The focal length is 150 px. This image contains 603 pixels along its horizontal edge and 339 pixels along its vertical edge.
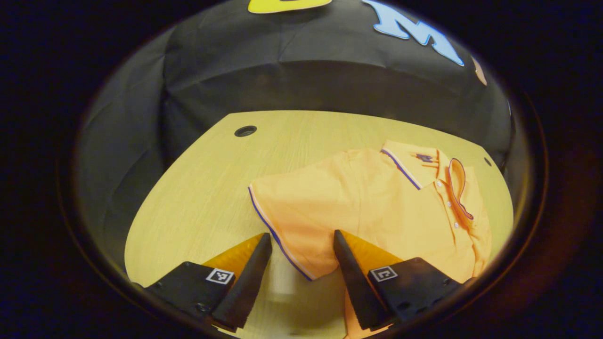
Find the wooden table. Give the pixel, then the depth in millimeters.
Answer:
[202, 189], 209 millimeters

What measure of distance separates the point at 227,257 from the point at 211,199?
0.134 metres

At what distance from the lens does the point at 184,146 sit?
0.656 m

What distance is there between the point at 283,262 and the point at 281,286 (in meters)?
0.032

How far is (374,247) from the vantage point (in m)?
0.103

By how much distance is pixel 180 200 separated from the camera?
0.187 m

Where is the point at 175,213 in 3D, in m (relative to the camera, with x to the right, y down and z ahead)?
(-0.198, 0.072, 0.167)

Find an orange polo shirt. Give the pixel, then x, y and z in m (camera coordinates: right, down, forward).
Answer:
(377,203), at (0.101, 0.045, 0.182)

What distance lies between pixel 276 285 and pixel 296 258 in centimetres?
4.1

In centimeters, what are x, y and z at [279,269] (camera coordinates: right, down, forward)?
(-2.3, 11.0, 12.3)

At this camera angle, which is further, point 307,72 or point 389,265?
point 307,72

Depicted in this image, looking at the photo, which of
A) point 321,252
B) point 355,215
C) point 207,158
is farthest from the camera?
point 207,158

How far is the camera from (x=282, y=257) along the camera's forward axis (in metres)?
0.134

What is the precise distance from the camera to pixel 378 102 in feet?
1.227

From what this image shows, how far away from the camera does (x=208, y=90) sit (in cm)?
44.7

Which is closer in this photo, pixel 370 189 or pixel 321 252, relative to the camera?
pixel 321 252

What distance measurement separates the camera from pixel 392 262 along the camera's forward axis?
7.3cm

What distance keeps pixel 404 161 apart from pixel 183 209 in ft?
1.292

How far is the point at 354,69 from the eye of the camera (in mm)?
319
